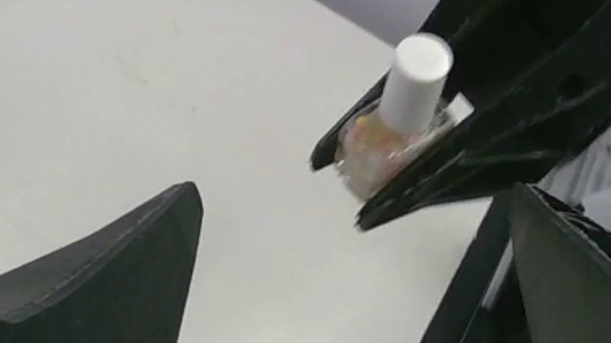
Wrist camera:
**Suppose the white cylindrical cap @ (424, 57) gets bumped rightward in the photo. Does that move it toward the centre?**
no

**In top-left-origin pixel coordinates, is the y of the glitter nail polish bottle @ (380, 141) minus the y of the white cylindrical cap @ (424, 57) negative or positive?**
positive

